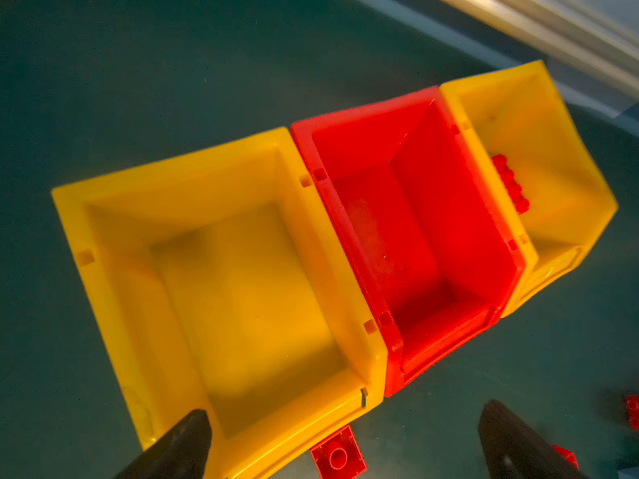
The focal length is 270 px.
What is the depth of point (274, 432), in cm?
16.6
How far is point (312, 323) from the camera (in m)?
0.220
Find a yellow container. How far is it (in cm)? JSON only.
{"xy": [239, 330], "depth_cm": 20.5}
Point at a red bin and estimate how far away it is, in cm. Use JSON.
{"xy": [430, 246], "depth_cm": 25.5}
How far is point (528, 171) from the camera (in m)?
0.264
